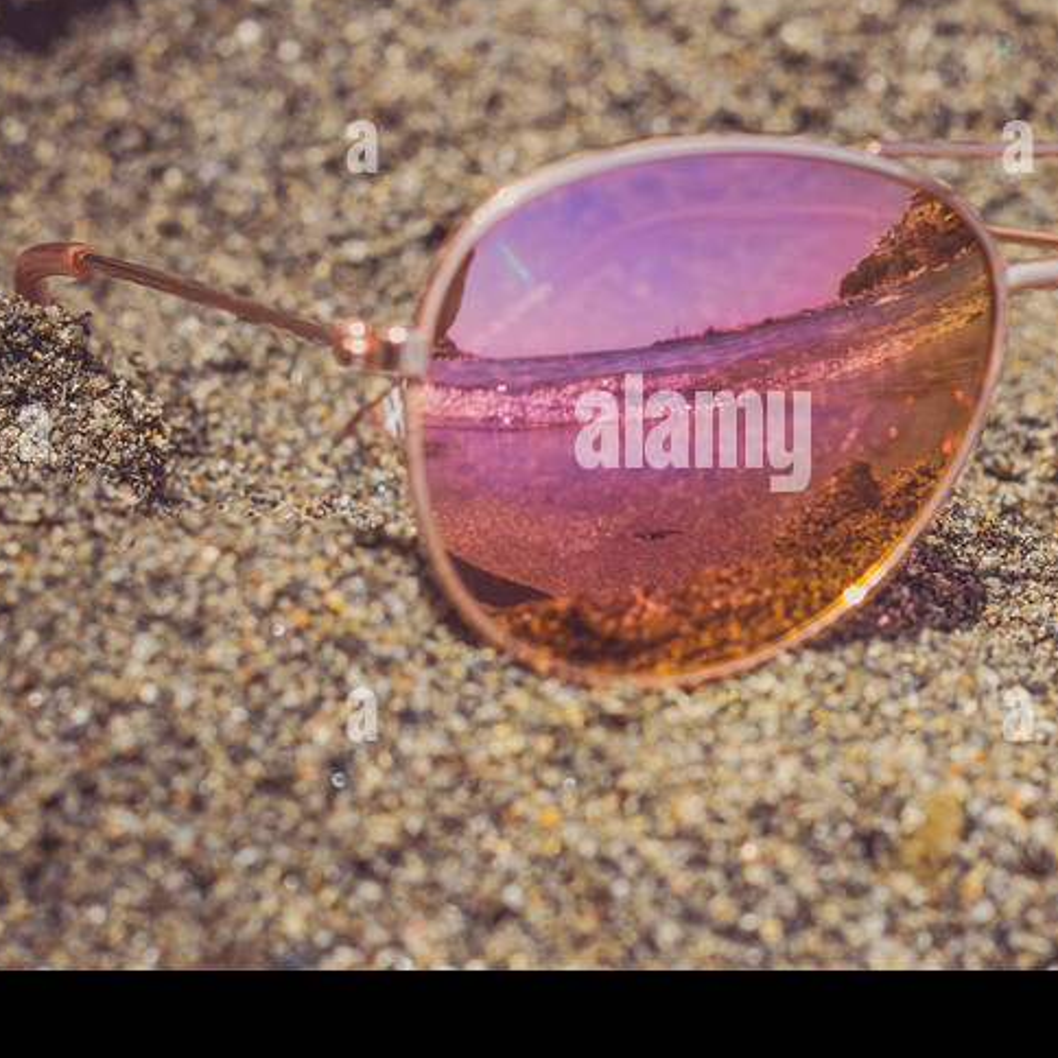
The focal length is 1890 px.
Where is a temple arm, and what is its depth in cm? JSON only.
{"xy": [241, 307], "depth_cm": 19.2}
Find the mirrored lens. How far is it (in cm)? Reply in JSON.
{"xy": [696, 405], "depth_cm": 19.8}
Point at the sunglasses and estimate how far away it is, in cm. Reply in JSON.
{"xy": [866, 348], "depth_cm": 20.2}
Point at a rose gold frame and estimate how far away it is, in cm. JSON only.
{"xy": [1004, 276], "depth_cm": 20.5}
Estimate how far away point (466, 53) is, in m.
0.27
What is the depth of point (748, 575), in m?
0.20
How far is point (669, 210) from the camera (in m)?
0.19
